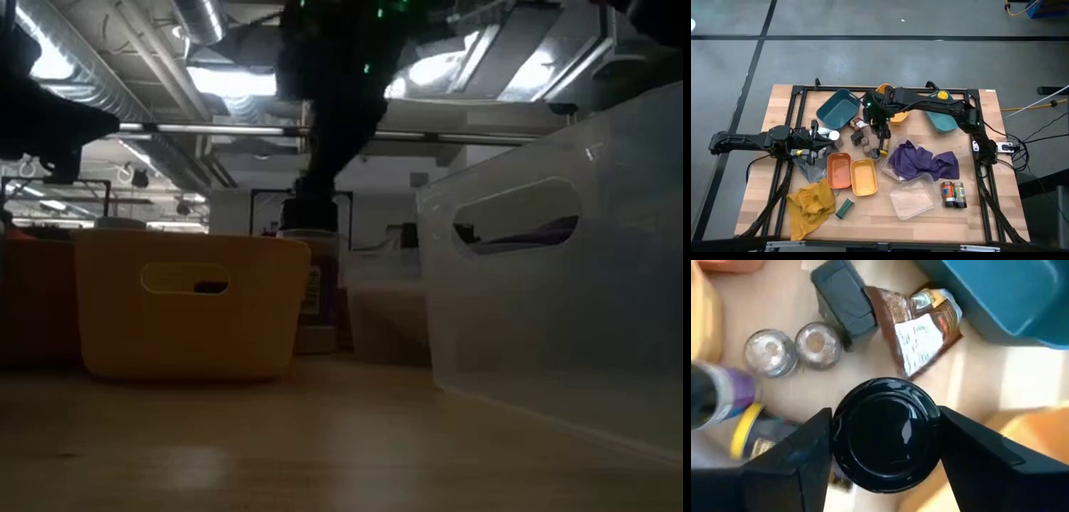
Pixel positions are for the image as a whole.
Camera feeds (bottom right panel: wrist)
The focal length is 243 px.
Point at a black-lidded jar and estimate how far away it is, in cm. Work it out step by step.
Position in the image: (886, 432)
Opposite edges: (887, 377), (887, 492)
Size in the image = 492 - 377 = 115 px
Real size: about 4.5 cm
Depth = focal length * real size / size in the image = 243 * 4.5 / 115 = 9.5 cm
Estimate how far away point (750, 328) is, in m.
0.24
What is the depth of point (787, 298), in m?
0.25
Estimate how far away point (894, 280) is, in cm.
25.7
